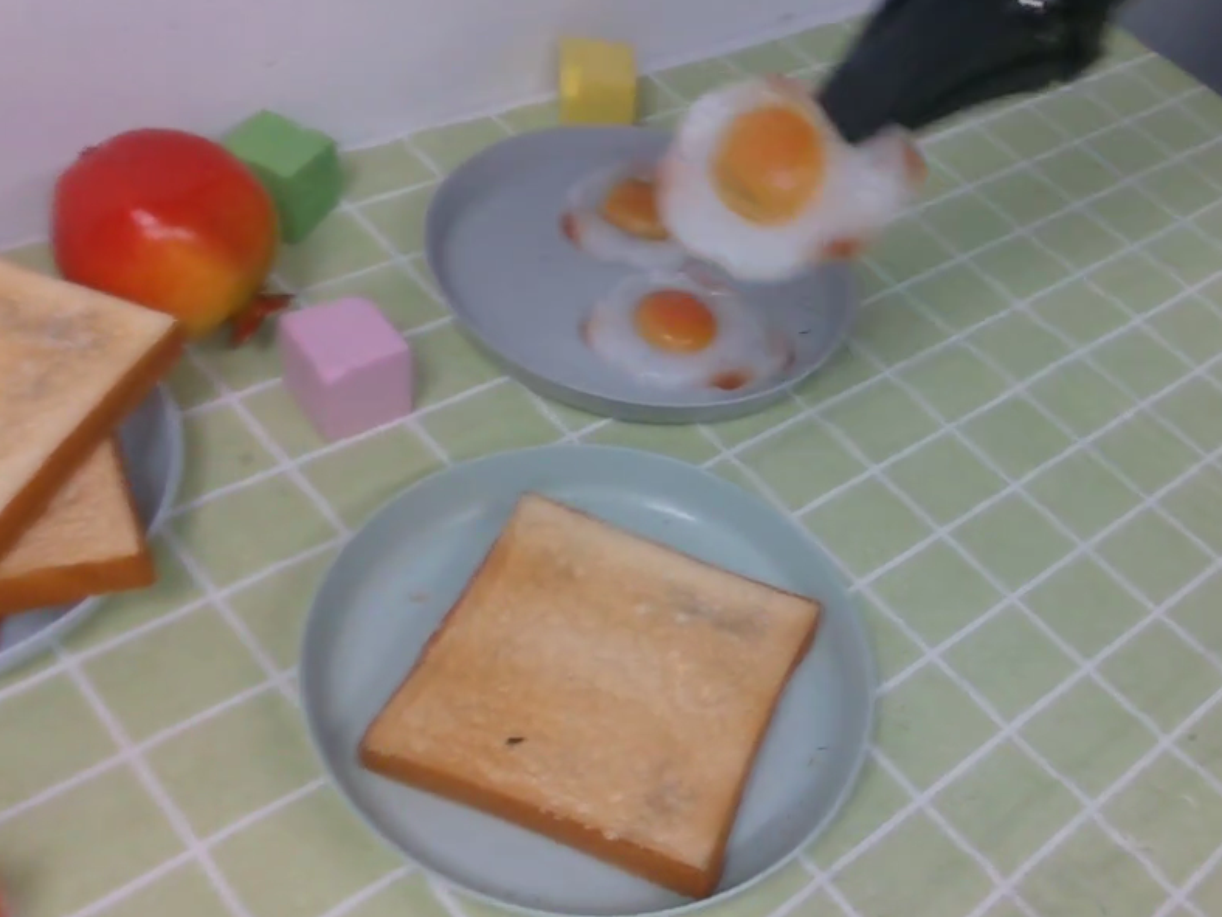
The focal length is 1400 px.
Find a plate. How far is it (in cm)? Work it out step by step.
Location: (408, 562)
Opposite edges: (303, 652), (872, 715)
Span in pixels = sqrt((872 - 303)^2 + (715 - 652)^2) = 572 px
True span ≈ 19.7 cm
Distance = focal length * true span / span in pixels = 1400 * 19.7 / 572 = 48.2 cm
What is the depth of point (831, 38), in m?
0.84
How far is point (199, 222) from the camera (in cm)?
51.7
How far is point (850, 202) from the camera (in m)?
0.48
